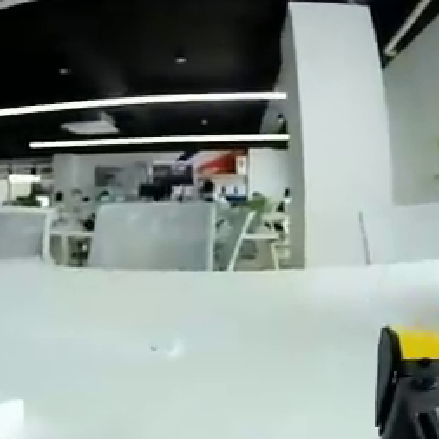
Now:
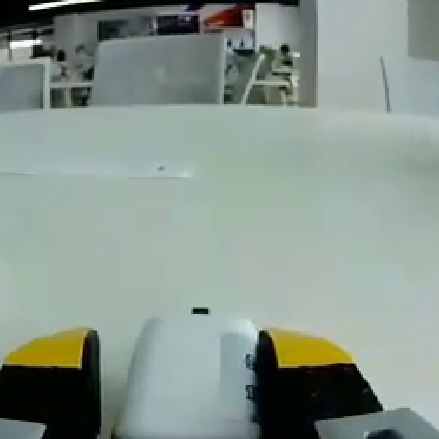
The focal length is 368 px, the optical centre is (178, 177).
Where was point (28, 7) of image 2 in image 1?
[29, 144]
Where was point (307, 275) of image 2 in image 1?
[262, 434]
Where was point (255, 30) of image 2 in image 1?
[248, 176]
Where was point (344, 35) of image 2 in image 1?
[331, 180]
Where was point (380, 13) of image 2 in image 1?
[365, 153]
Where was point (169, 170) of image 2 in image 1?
[162, 347]
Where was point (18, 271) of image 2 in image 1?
[52, 427]
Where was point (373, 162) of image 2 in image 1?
[338, 328]
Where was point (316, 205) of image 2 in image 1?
[279, 377]
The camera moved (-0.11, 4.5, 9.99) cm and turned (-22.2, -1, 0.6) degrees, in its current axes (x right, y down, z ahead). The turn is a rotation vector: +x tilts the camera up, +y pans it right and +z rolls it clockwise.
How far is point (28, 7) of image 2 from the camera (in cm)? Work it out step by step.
In image 1: (29, 144)
Lens distortion: too large to triangulate
Depth ~ 439.6 cm
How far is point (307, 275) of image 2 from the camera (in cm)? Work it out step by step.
In image 1: (262, 434)
Lens distortion: too large to triangulate
Depth ~ 20.0 cm
